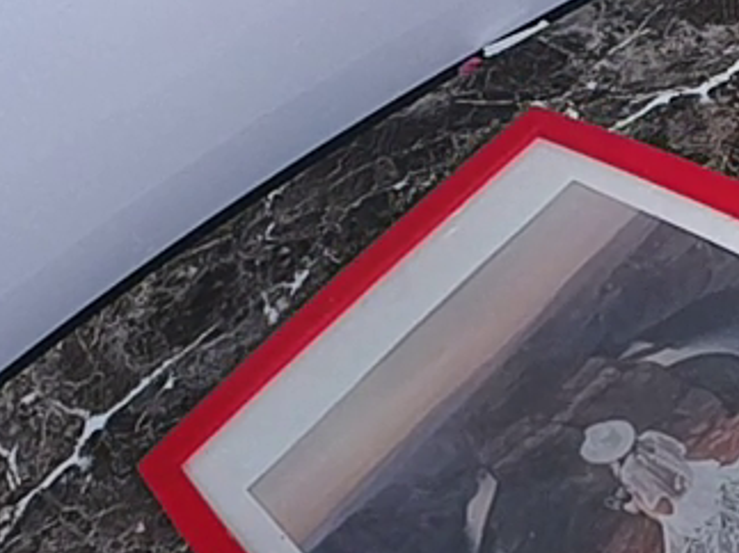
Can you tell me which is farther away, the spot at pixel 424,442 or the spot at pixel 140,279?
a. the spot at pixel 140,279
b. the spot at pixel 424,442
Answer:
a.
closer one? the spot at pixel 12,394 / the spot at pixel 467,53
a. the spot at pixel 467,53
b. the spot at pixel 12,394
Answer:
b.
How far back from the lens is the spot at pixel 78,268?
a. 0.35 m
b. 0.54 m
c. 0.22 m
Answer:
b.
